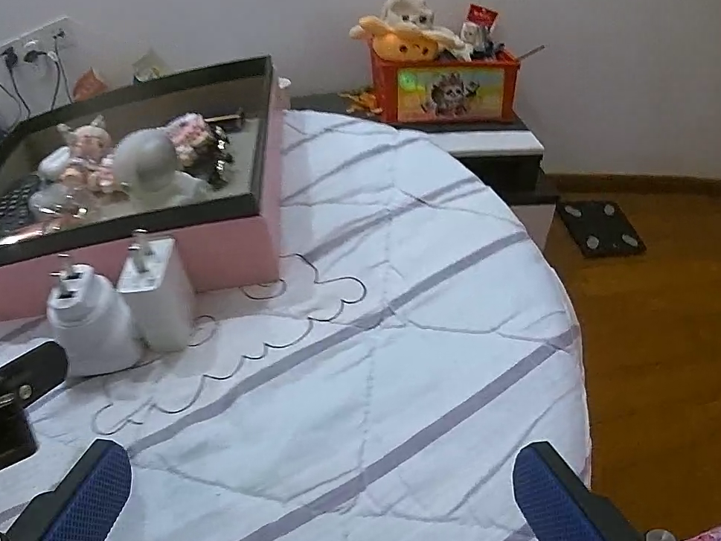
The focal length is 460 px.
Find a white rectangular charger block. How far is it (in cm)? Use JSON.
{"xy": [155, 287], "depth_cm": 20.6}
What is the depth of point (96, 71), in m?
1.027
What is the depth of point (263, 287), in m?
0.259
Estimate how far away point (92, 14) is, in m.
0.901
